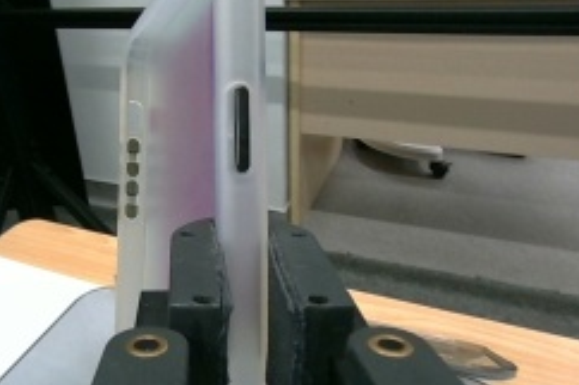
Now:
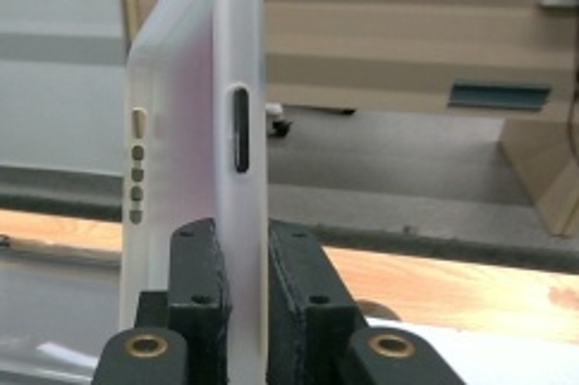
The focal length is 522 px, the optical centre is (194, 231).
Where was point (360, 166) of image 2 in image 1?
[530, 215]
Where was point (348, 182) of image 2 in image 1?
[515, 233]
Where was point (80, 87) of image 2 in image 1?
hidden
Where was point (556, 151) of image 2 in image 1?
out of view
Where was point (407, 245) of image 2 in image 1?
out of view
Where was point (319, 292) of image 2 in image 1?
on the gripper
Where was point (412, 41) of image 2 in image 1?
out of view
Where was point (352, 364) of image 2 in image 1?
on the gripper
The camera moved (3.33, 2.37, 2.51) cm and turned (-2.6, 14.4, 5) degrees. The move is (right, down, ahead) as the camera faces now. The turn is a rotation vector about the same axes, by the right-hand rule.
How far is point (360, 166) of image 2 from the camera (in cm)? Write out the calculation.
Match in image 1: (530, 215)
Lens distortion: small
Corrected for the turn = (530, 215) rotated by (2.6, -14.4, -5) degrees = (365, 174)
Disparity in y = 174 - 166 = 8 px, too small to triangulate
Estimated depth ≈ 169.7 cm
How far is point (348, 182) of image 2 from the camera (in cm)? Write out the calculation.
Match in image 1: (515, 233)
Lens distortion: small
Corrected for the turn = (515, 233) rotated by (2.6, -14.4, -5) degrees = (354, 191)
Disparity in y = 191 - 182 = 9 px, too small to triangulate
Estimated depth ≈ 162.1 cm
